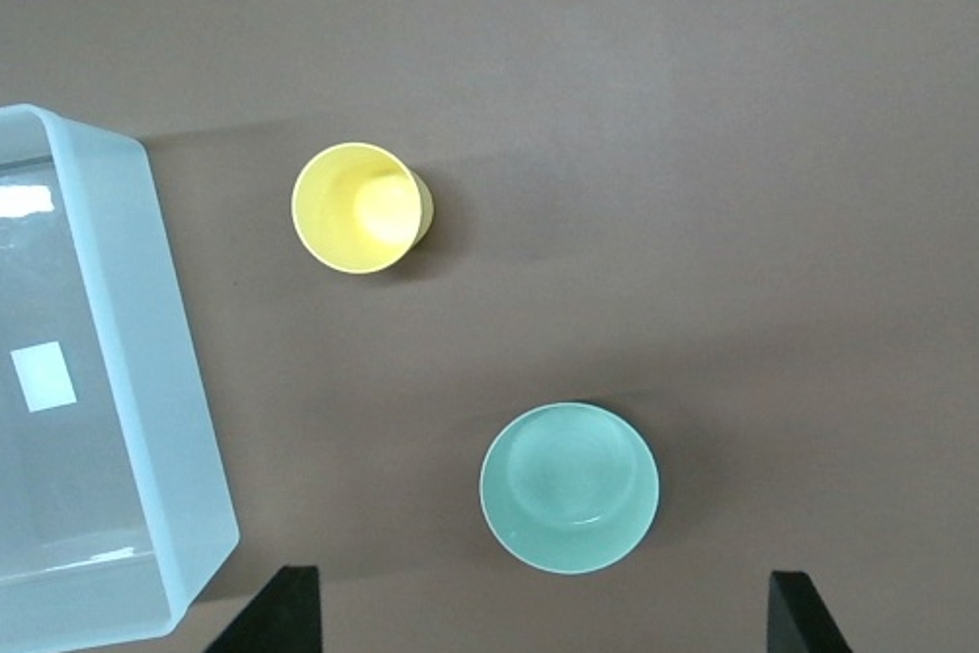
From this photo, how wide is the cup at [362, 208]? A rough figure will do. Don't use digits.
Four inches
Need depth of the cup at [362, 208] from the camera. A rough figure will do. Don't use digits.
Twenty-one inches
